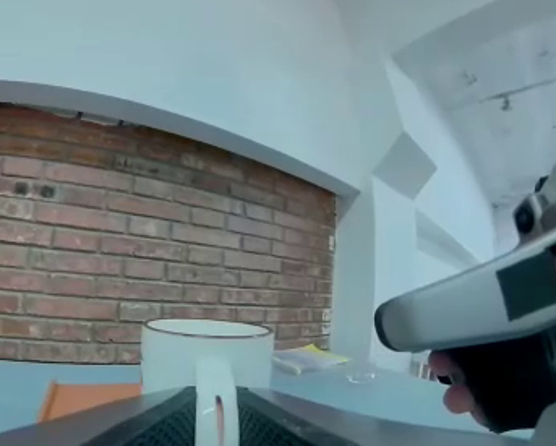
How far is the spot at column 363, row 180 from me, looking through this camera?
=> It's about 104.8 cm away.
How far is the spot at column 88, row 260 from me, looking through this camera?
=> It's about 47.9 cm away.
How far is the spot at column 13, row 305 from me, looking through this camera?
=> It's about 33.3 cm away.
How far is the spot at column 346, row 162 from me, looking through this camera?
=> It's about 99.8 cm away.
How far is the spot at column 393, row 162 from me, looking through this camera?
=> It's about 103.8 cm away.
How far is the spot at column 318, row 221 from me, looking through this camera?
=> It's about 104.8 cm away.
